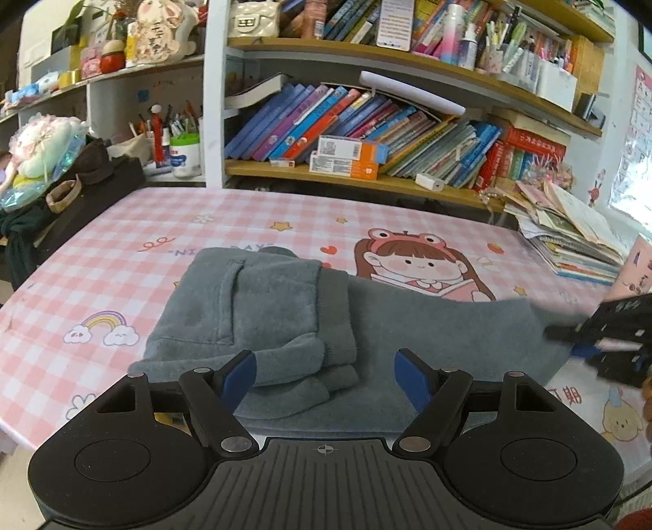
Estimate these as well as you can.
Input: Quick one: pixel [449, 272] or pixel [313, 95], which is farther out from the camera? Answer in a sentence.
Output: Of pixel [313, 95] and pixel [449, 272], the more distant from the viewpoint is pixel [313, 95].
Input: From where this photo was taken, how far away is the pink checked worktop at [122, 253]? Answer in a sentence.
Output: The distance between the lens and the pink checked worktop at [122, 253] is 38.0 centimeters.
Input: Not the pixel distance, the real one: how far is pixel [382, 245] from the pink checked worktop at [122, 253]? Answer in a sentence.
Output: A straight line from pixel [382, 245] to the pink checked worktop at [122, 253] would be 40.0 centimeters long.
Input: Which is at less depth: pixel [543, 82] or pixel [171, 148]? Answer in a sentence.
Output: Out of pixel [543, 82] and pixel [171, 148], closest to the camera is pixel [543, 82].
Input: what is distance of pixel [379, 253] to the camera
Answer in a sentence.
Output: Pixel [379, 253] sits 44.6 centimeters from the camera.
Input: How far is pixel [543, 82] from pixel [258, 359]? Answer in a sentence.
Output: The straight-line distance between pixel [543, 82] and pixel [258, 359] is 73.0 centimeters.
